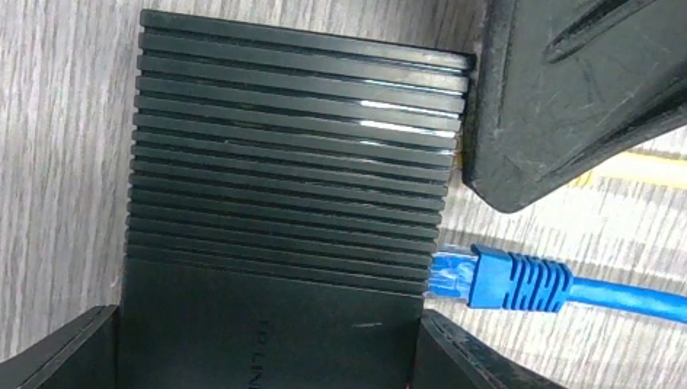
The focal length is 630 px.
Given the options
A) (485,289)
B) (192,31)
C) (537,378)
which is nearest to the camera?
(537,378)

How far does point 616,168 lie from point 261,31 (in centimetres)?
8.3

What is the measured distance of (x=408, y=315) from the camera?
0.136 meters

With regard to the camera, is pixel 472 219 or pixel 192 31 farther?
pixel 472 219

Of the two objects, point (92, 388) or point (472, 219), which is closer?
point (92, 388)

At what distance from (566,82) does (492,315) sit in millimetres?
69

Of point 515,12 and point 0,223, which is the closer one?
point 515,12

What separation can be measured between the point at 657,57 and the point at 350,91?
53 mm

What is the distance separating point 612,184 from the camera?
16.4 centimetres

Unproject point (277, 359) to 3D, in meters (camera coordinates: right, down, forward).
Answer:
(-0.015, 0.036, 0.135)

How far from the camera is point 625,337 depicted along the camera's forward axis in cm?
17.2

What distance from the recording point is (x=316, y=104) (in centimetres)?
12.6

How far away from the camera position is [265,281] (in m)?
0.132

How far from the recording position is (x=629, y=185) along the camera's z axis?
164 mm

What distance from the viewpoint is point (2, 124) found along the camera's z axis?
0.475ft

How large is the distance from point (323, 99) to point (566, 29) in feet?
0.146

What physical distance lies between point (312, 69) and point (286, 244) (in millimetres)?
36

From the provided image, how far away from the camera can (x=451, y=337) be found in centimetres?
12.0

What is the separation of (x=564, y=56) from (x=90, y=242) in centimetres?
11.4

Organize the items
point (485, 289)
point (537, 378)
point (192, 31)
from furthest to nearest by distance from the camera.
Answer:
point (485, 289) → point (192, 31) → point (537, 378)

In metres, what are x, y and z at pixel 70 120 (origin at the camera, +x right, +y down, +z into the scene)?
(-0.066, -0.018, 0.146)

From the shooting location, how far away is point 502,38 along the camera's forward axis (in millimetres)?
116

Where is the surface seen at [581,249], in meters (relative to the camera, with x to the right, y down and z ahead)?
(0.060, 0.014, 0.166)
